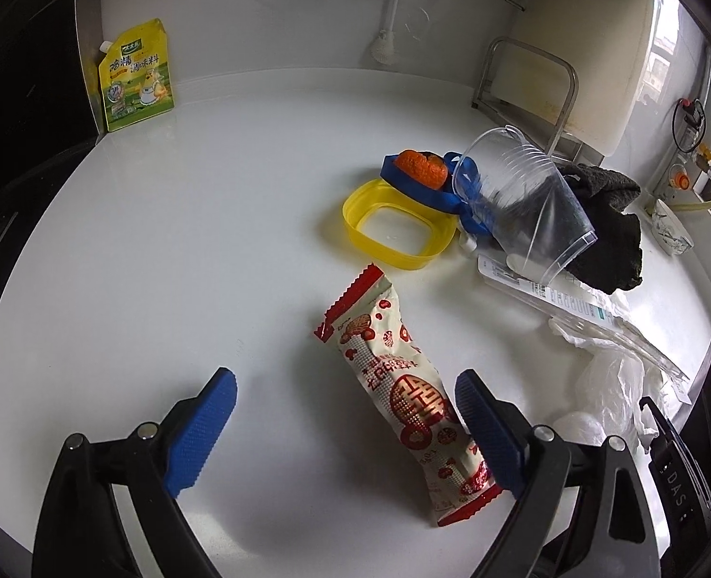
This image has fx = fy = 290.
Need the farther of the spot at x=227, y=336 and the snack wrapper seen at x=409, y=396 from the camera. Answer: The spot at x=227, y=336
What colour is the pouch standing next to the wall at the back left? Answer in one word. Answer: Yellow
Between the spot at x=417, y=380 and the spot at x=239, y=146, which is at greater depth? Answer: The spot at x=239, y=146
So how far away from us is the spot at x=191, y=187 in this picture? Give it in mm. Answer: 210 mm
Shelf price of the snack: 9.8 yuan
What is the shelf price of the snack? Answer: 9.8 yuan
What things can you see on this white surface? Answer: There is a red and cream snack packet, a yellow plastic frame, a blue plastic item with something orange on it, clear plastic cups, a dark cloth, a white plastic bag and a yellow pouch.
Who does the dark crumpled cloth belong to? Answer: The photo can't tell us who owns the cloth.
At what distance from the camera does the point seen at x=421, y=167 appear? Give it in mm. Answer: 203 mm
